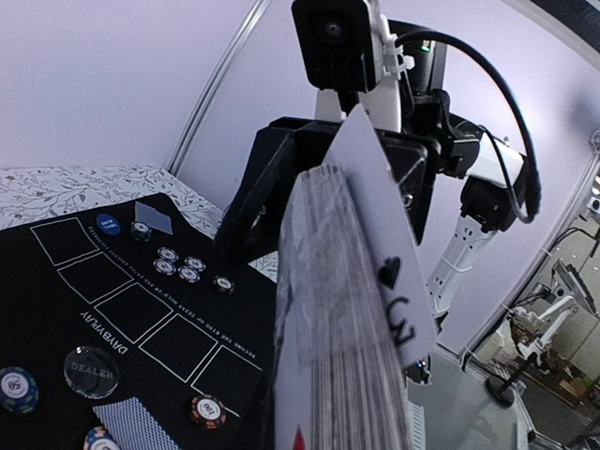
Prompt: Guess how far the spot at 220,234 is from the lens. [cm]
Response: 12.9 cm.

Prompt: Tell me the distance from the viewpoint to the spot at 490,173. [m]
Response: 0.349 m.

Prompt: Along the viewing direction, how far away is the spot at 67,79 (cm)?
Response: 45.9 cm.

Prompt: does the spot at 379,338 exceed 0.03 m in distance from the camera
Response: Yes.

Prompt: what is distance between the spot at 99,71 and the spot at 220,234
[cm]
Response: 62.2 cm.

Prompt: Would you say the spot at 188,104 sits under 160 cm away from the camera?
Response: Yes.

